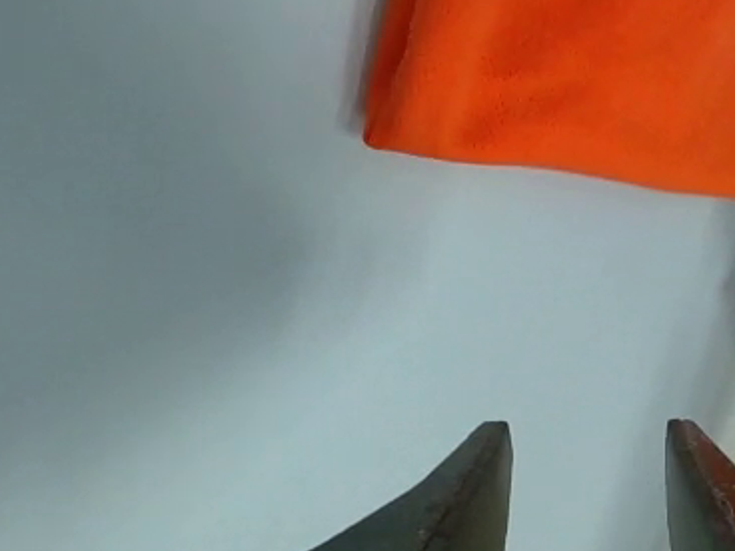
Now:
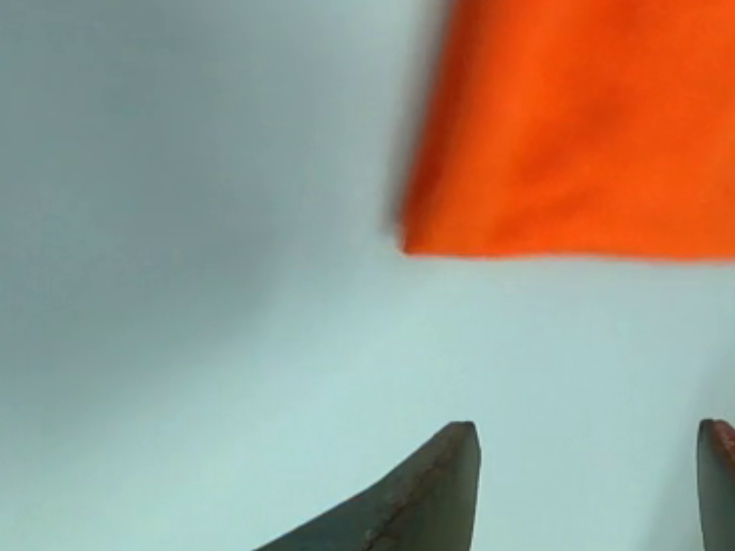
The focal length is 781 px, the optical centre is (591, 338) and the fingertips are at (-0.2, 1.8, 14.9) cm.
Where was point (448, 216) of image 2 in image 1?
[415, 107]
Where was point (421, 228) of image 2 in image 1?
[386, 118]
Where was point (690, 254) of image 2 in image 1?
[671, 182]
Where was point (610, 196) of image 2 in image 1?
[588, 105]
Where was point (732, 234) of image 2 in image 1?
[714, 163]
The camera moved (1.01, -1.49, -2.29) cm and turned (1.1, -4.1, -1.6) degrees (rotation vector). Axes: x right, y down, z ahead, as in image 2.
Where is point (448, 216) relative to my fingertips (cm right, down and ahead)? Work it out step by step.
In image 1: (415, 107)
Lens distortion: small
Without the rotation = (415, 107) rotated by (-1.1, 4.1, 1.6) degrees = (480, 122)
Parallax in y = 122 − 216 = -94 px
Pixels from centre = 122 − 338 = -216 px
Depth = (focal length × move down − pixels from centre × move ahead) ÷ parallax = (781 × (-1.49) − (-216) × (-2.29)) ÷ (-94) = (-1163.69 − 494.64) ÷ (-94) = -1658.33 ÷ (-94) = 17.6 cm
Right of the camera = (x − centre x) × depth ÷ focal length = (448 − 591) × 17.6 ÷ 781 = -3.2 cm
Down from the camera = (y − centre y) × depth ÷ focal length = (216 − 338) × 17.6 ÷ 781 = -2.7 cm
Offset = (right, down, depth) − fingertips = (-3.2, -2.7, 17.6) − (-0.2, 1.8, 14.9) = (-3.0, -4.5, 2.7) cm
Between the fingers? no
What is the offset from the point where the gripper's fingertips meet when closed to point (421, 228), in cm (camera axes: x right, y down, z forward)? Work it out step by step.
In image 1: (386, 118)
Lens distortion: small
Without the rotation = (386, 118) rotated by (-1.1, 4.1, 1.6) degrees = (451, 133)
Parallax in y = 133 − 228 = -95 px
Pixels from centre = 133 − 338 = -205 px
Depth = (focal length × move down − pixels from centre × move ahead) ÷ parallax = (781 × (-1.49) − (-205) × (-2.29)) ÷ (-95) = (-1163.69 − 469.45) ÷ (-95) = -1633.14 ÷ (-95) = 17.2 cm
Right of the camera = (x − centre x) × depth ÷ focal length = (421 − 591) × 17.2 ÷ 781 = -3.7 cm
Down from the camera = (y − centre y) × depth ÷ focal length = (228 − 338) × 17.2 ÷ 781 = -2.4 cm
Offset = (right, down, depth) − fingertips = (-3.7, -2.4, 17.2) − (-0.2, 1.8, 14.9) = (-3.5, -4.2, 2.3) cm
Between the fingers? no
